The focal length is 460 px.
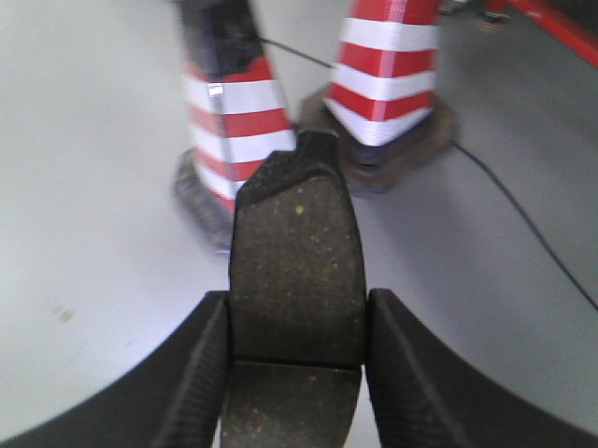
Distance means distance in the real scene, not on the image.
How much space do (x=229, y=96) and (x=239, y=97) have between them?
22 millimetres

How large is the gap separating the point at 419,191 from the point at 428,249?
19.5 cm

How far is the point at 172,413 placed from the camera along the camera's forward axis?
6.9 cm

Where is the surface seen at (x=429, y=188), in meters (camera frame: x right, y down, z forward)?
(0.364, -0.058, 1.289)

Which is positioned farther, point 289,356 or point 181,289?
point 181,289

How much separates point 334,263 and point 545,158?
1.358 metres

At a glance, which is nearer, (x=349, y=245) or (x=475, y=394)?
(x=475, y=394)

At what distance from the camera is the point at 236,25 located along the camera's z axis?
2.863 feet

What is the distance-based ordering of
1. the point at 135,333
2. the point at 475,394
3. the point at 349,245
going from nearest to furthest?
1. the point at 475,394
2. the point at 349,245
3. the point at 135,333

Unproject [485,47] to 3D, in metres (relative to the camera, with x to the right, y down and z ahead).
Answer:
(0.716, -0.622, 1.786)

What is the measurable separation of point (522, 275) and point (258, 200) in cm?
115.7

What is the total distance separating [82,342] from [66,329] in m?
0.048

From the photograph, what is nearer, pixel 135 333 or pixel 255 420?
pixel 255 420

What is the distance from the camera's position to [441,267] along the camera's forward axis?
45.34 inches

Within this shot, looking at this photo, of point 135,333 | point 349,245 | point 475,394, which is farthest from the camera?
point 135,333

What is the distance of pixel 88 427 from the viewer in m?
0.062

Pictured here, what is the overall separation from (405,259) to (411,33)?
0.583 metres

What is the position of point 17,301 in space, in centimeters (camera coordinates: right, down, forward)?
(-63.5, 21.1, 105.3)

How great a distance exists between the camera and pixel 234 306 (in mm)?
109

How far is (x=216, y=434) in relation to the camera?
0.375ft

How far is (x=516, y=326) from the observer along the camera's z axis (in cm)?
104.2

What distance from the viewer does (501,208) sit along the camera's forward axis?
1198 millimetres

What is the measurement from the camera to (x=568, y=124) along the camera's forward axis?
157.0 centimetres
